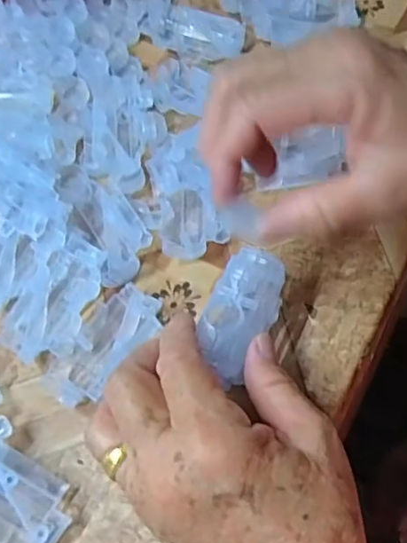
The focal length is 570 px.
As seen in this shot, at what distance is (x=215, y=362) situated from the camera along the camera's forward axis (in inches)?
10.18

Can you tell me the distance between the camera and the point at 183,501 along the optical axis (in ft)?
0.677

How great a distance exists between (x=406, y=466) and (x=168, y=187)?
0.261m

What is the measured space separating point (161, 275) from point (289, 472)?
0.487ft

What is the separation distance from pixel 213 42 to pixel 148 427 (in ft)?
0.937

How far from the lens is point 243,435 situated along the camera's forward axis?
20.7 cm

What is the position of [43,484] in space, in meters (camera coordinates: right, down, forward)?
(-0.073, 0.100, 0.269)

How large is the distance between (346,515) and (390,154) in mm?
142

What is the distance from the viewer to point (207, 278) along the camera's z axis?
1.041 ft

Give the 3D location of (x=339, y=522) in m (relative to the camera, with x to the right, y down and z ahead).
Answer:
(0.051, 0.095, 0.205)

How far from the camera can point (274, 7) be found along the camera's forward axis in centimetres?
40.5

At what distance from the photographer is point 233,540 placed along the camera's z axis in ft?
0.674

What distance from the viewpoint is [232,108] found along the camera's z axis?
0.776 ft

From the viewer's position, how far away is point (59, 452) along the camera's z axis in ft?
0.927

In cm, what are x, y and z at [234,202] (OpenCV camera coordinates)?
(1.4, -2.8, 24.4)

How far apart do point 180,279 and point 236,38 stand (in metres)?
0.188

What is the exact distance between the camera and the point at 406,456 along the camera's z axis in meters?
0.399
